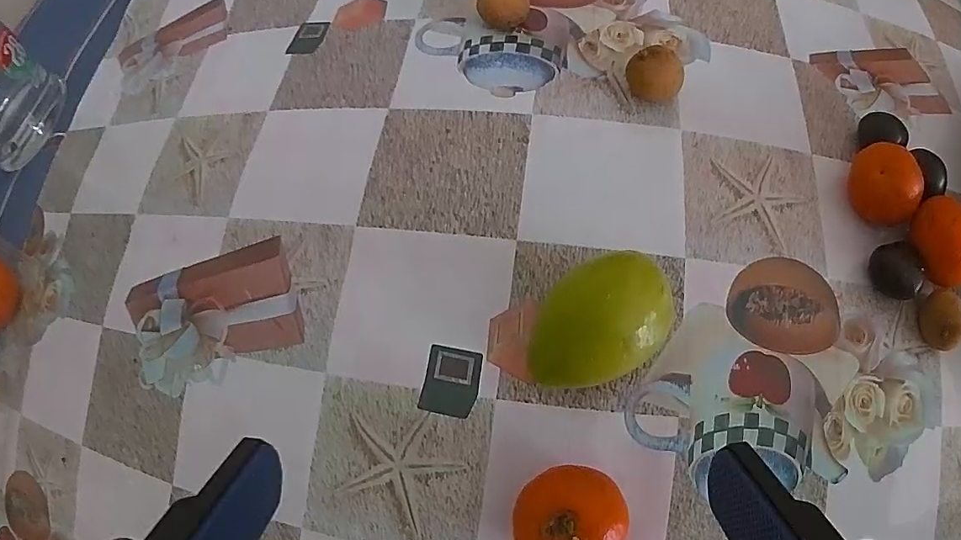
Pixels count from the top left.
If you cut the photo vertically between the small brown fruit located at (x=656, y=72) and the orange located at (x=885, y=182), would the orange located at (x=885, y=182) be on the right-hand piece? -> Yes.
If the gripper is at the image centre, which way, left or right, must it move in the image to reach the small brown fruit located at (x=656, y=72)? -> Right.
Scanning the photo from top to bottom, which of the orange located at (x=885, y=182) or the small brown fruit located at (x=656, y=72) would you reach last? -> The orange.
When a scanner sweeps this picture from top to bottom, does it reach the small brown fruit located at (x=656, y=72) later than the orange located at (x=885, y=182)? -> No.
